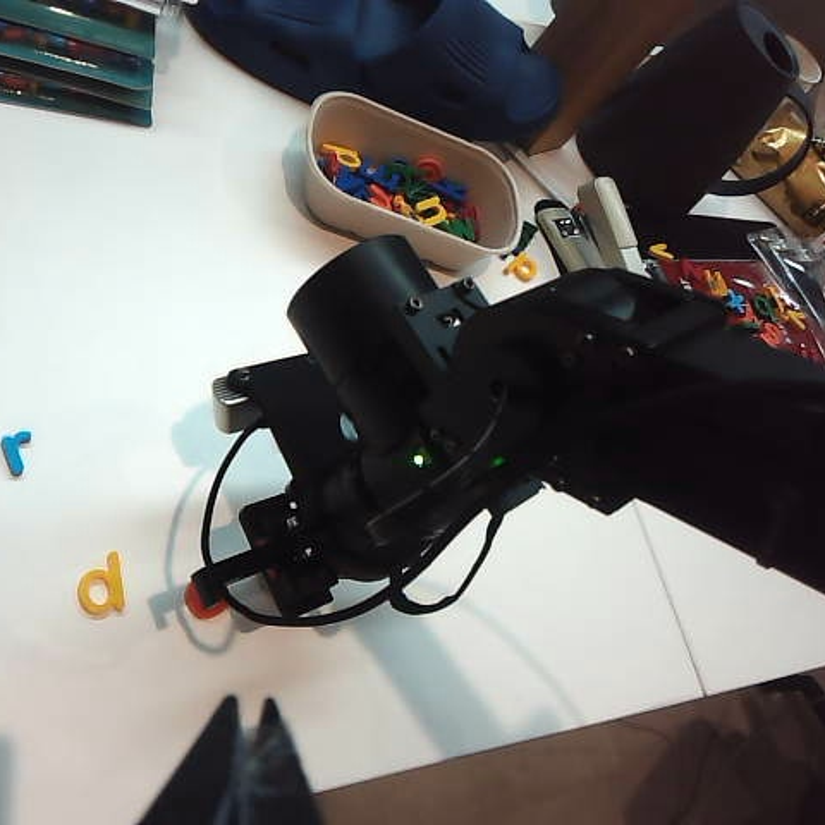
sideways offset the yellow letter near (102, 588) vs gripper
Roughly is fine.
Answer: Left 11 centimetres
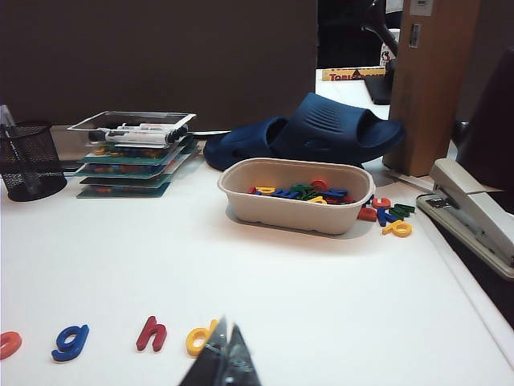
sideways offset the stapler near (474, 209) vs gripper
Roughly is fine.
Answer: Right 23 centimetres
